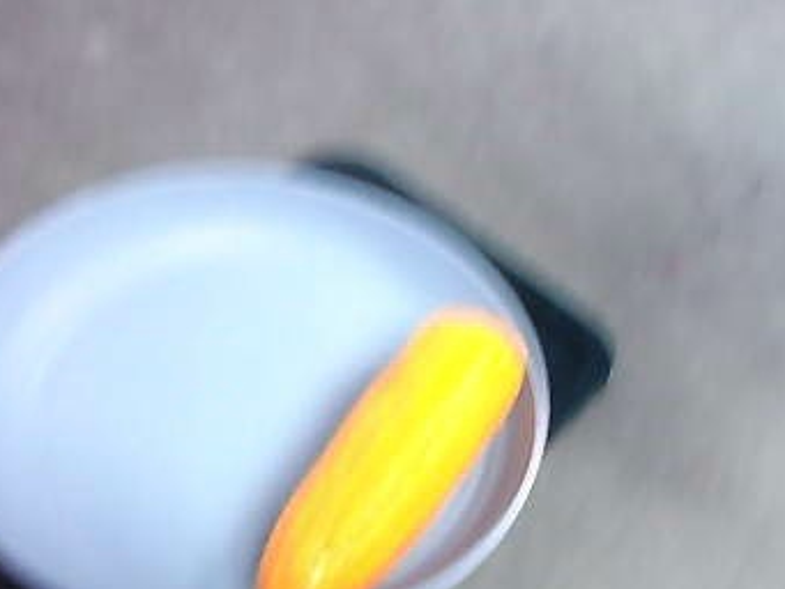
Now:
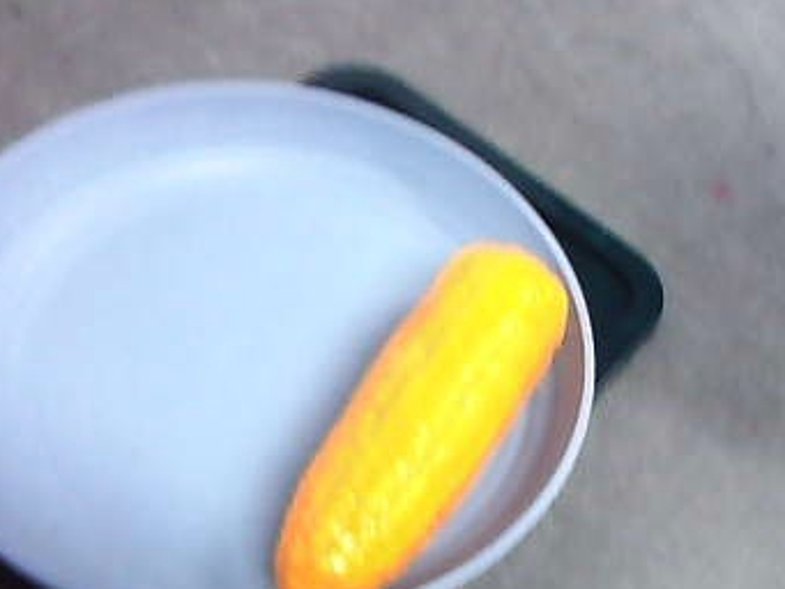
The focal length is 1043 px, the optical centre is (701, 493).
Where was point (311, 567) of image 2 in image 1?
[288, 586]
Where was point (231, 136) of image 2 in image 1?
[231, 213]
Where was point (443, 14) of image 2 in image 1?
[423, 108]
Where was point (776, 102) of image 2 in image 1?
[721, 188]
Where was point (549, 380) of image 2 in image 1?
[504, 431]
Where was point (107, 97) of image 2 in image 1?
[121, 177]
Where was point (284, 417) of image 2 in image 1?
[269, 458]
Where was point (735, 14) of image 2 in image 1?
[687, 111]
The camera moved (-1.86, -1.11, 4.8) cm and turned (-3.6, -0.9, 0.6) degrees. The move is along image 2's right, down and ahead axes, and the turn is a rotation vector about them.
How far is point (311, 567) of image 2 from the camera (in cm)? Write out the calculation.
Match in image 1: (288, 586)
Lens distortion: small
Corrected for the turn = (288, 586) rotated by (3.6, 0.9, -0.6) degrees = (309, 524)
Disparity in y = 524 - 567 = -43 px
Pixels from centre = 524 - 493 = 31 px
Depth = (focal length * move down - pixels from centre * move ahead) / disparity = (1043 * (-1.11) - 31 * 4.8) / (-43) = (-1157.73 - 148.8) / (-43) = -1306.53 / (-43) = 30.4 cm
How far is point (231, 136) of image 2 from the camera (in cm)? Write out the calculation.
Match in image 1: (231, 213)
Lens distortion: small
Corrected for the turn = (231, 213) rotated by (3.6, 0.9, -0.6) degrees = (239, 149)
Disparity in y = 149 - 136 = 13 px
Pixels from centre = 149 - 493 = -344 px
Depth = (focal length * move down - pixels from centre * move ahead) / disparity = (1043 * (-1.11) - (-344) * 4.8) / 13 = (-1157.73 - (-1651.2)) / 13 = 493.47 / 13 = 38.0 cm
